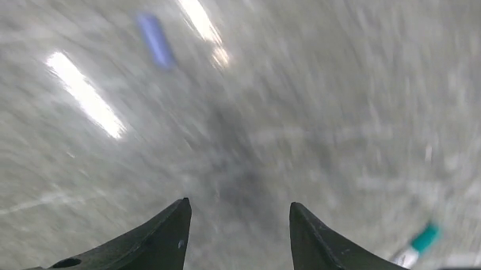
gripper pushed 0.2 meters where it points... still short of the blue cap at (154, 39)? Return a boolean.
False
